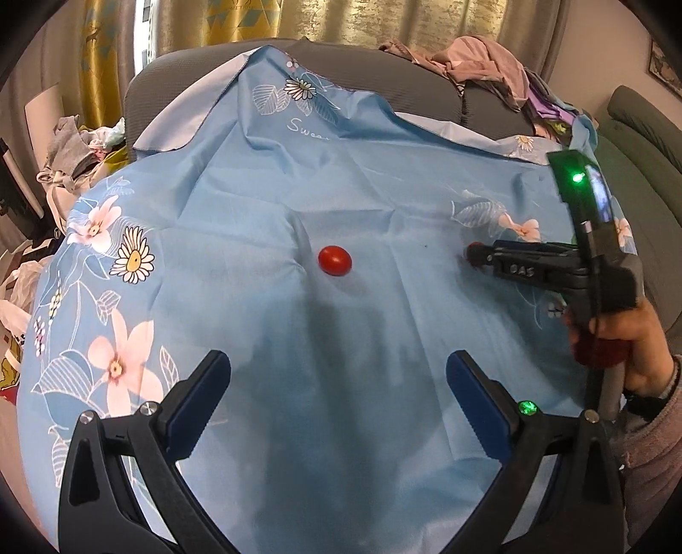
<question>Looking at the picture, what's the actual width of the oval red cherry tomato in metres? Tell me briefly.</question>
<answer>0.030 m or so.</answer>
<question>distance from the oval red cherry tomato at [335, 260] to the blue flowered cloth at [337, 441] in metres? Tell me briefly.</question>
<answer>Approximately 0.146 m.</answer>
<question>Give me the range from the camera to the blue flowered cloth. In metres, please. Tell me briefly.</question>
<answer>Roughly 0.145 m.</answer>
